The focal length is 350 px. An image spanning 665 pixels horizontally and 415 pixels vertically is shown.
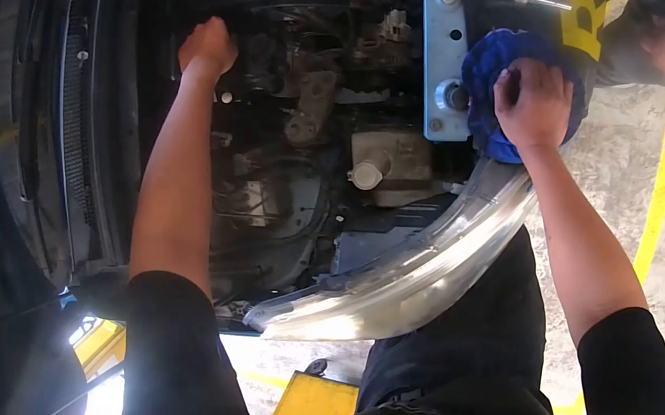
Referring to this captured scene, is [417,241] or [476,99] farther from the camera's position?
[417,241]

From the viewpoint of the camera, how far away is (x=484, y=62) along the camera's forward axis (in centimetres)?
40.2

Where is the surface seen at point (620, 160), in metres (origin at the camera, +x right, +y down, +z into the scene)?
(1.074, -0.187, 0.969)

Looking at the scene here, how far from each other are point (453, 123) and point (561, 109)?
0.498 ft

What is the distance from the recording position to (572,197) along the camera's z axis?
12.23 inches

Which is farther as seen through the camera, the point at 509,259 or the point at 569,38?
the point at 509,259

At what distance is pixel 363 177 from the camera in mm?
530

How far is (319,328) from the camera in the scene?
533 mm

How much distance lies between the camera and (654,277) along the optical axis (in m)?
1.029

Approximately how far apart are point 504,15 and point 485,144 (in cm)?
19.0

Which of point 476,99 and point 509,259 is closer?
point 476,99

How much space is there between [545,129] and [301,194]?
48.3 cm

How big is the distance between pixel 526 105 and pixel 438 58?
13.7cm

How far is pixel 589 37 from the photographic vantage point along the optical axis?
35.0 cm

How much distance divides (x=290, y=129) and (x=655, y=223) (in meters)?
1.483

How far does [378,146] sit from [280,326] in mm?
364

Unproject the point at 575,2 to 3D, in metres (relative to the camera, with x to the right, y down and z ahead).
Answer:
(0.319, -0.293, 0.329)

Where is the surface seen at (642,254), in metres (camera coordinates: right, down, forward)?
(1.312, 0.209, 1.034)

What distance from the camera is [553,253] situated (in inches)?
12.14

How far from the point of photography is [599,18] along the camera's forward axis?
34.1 cm

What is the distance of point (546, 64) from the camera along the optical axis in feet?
1.162
